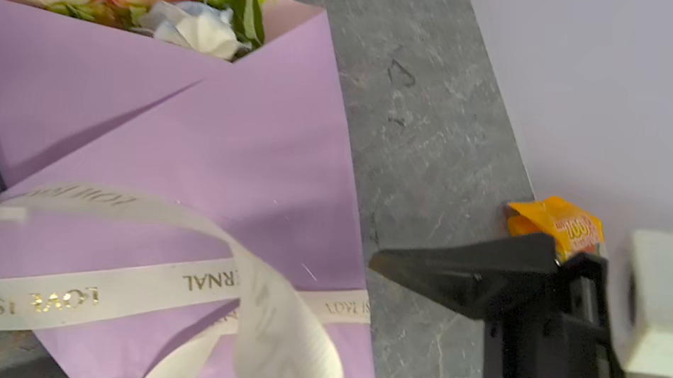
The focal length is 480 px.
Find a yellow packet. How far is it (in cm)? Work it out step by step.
Pixel: (556, 218)
Edge pixels: (511, 203), (599, 250)
Apparent size = √((599 - 511)² + (250 - 203)²) = 100 px
Real size ≈ 12.6 cm
Distance = focal length · real size / apparent size = 480 · 12.6 / 100 = 60.5 cm
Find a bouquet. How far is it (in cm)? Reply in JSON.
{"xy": [149, 76], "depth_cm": 29.6}
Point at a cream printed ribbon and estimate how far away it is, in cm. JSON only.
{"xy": [286, 362], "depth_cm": 9.1}
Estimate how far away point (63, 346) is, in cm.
25.3
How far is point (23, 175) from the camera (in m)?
0.263
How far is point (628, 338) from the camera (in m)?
0.136
